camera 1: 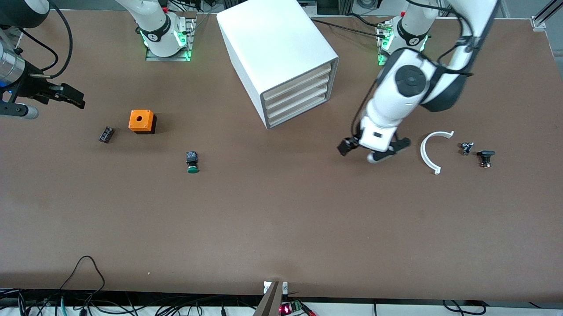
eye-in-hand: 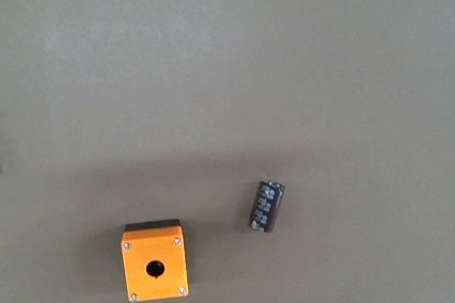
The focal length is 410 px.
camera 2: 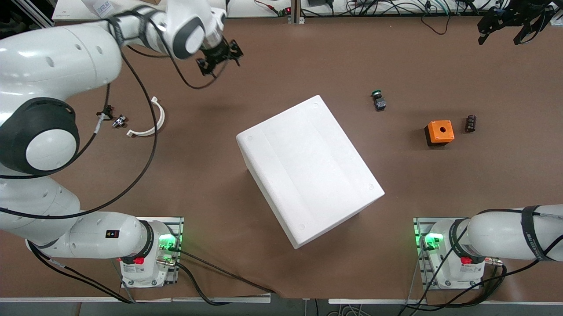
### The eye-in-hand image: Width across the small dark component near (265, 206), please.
Just about 1.3 in.

